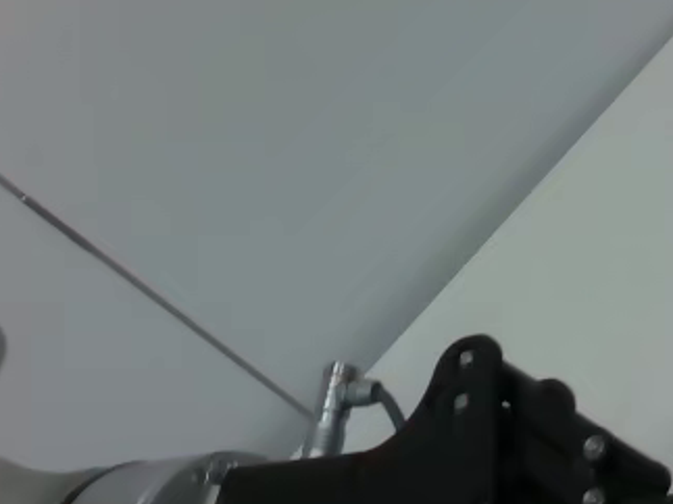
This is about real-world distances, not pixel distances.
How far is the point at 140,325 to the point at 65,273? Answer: 5.2 cm
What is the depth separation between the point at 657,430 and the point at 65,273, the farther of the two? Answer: 15.6 cm
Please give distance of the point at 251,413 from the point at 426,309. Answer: 12.1 cm
